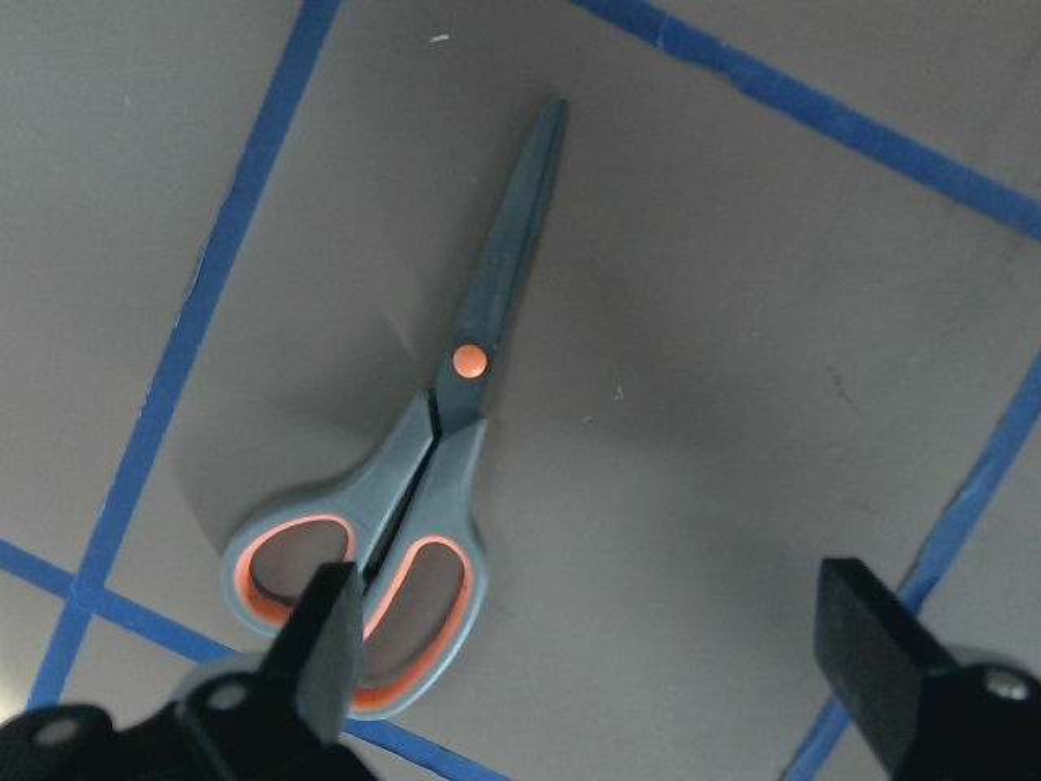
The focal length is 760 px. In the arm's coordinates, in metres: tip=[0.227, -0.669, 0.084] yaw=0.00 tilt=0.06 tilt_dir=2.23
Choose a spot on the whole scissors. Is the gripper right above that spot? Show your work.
Whole scissors: at (402, 503)
Spot straight below the gripper: (585, 469)
Error right in the picture ≈ -0.056 m
Error up in the picture ≈ -0.008 m
Picture right, in the arm's axes = (cos(yaw), sin(yaw)) = (cos(0.00), sin(0.00)) = (1.000, 0.000)
Picture up, in the arm's axes = (-sin(yaw), cos(yaw)) = (0.000, 1.000)
Move = error right · picture right + error up · picture up = -0.056 · (1.000, 0.000) + (-0.008) · (0.000, 1.000) = (-0.056, -0.008) m
Target = tip + move = (0.227, -0.669) + (-0.056, -0.008) = (0.171, -0.677) m
Distance to move = √((-0.056)² + (-0.008)²) = 0.057 m
Lined up (within 0.02 m)? 0.057 ≥ 0.02, so no
